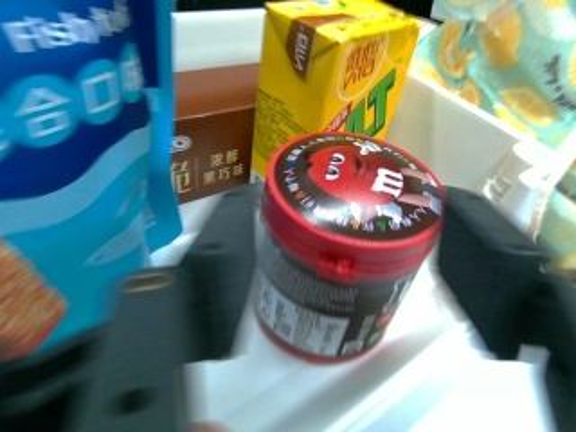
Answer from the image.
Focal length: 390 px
What depth would a depth sensor at the camera report for the surface at (x=332, y=90)? Report lengths in inches.
6.3 inches.
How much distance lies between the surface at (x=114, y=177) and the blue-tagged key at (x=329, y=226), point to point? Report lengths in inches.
The camera can't see the blue-tagged key from here.
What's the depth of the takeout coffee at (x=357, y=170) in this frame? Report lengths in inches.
I don't see the takeout coffee anywhere in the frame.
